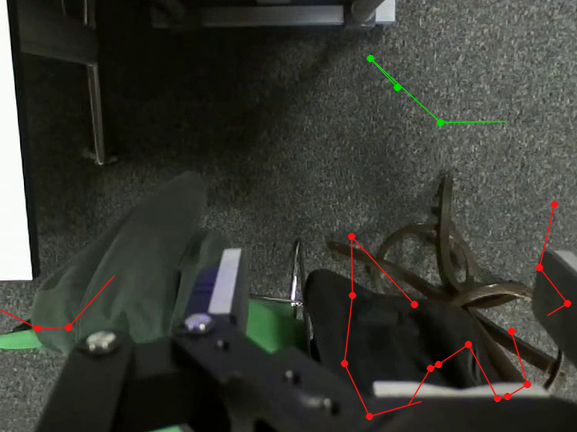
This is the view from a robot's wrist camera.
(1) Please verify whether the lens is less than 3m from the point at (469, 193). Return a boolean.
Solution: True
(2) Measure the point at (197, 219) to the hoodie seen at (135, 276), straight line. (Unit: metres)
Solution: 0.20m
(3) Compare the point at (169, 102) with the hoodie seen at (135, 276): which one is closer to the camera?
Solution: The hoodie seen at (135, 276)
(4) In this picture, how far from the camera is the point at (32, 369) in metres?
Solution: 1.57m
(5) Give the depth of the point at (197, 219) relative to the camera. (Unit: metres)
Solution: 0.92m
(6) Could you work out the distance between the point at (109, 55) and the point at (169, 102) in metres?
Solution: 0.19m
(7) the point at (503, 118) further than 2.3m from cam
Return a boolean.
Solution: False
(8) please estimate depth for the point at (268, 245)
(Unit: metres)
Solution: 1.50m
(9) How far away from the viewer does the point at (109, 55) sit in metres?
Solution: 1.38m
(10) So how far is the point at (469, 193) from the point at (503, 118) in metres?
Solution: 0.22m
